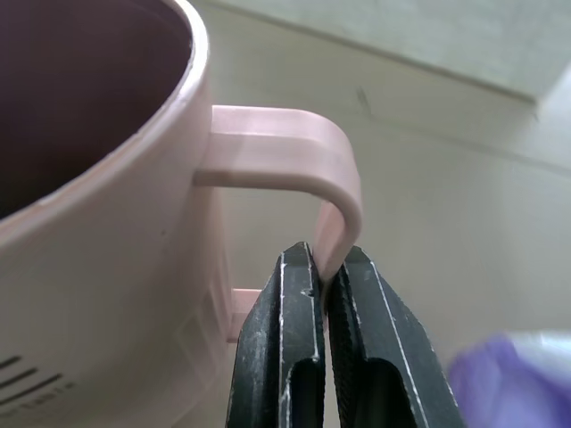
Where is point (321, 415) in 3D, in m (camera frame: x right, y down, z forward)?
(0.007, 0.036, 0.062)

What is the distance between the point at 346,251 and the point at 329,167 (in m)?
0.02

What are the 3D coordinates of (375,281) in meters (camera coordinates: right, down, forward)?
(0.020, 0.014, 0.073)

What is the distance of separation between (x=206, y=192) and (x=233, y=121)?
0.63 inches

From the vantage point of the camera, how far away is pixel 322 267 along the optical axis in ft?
0.25

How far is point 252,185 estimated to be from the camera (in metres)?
0.06

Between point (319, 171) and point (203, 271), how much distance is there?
0.120 ft

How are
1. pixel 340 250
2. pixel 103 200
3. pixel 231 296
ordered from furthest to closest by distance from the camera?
pixel 231 296 → pixel 340 250 → pixel 103 200

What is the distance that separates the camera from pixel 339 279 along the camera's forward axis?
7.5 centimetres

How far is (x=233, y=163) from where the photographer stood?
6.4 cm

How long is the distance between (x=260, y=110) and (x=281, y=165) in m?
0.02

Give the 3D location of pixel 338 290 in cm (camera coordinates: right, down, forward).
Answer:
(1.2, 1.6, 7.4)

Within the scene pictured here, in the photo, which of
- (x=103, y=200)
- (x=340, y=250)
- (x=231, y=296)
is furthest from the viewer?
(x=231, y=296)

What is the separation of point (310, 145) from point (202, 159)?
21mm

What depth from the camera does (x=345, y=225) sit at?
6.6 centimetres

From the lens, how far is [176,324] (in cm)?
8.0

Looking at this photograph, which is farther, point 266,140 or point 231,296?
point 231,296

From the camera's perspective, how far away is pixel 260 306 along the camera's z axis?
69 mm

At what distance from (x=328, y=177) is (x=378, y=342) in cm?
3.0

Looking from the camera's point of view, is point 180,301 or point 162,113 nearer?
point 162,113

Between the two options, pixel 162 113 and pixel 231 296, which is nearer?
pixel 162 113

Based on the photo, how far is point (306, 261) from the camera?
3.08 inches

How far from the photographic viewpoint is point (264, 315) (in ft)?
0.22
